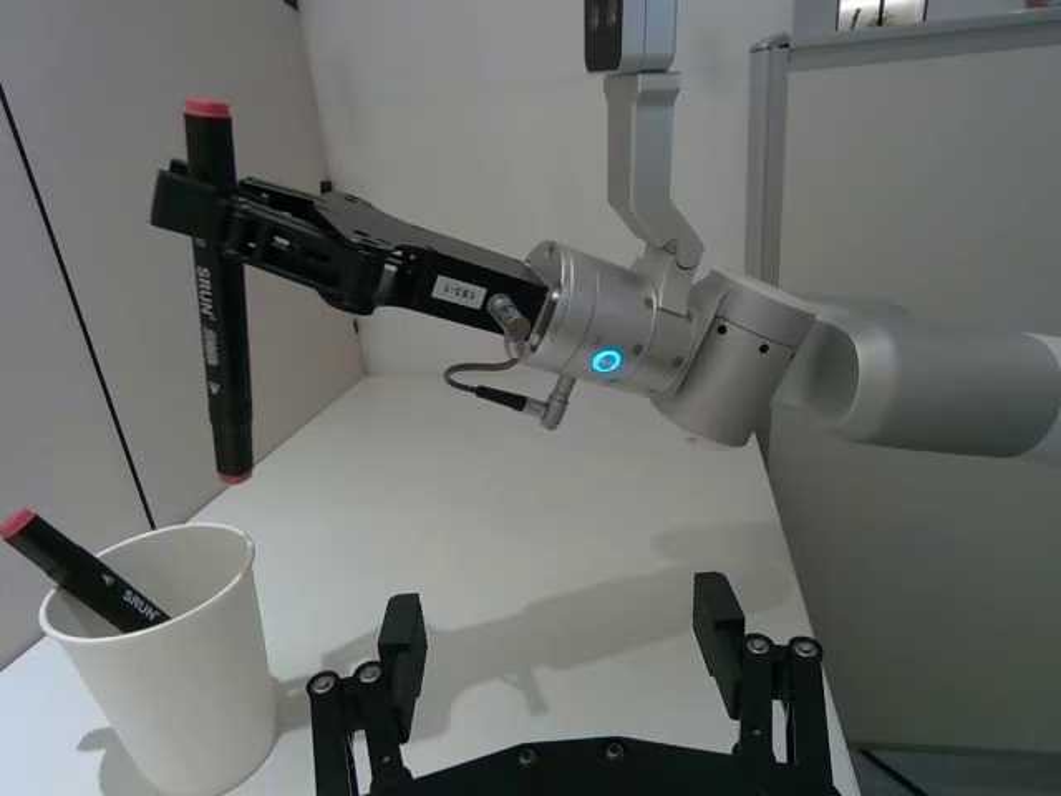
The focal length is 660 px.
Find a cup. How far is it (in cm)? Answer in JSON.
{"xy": [171, 665], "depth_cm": 27.8}
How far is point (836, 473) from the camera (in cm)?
78.6
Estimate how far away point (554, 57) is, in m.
0.714
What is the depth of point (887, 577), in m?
0.829
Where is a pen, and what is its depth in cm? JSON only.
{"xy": [218, 355], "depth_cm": 25.9}
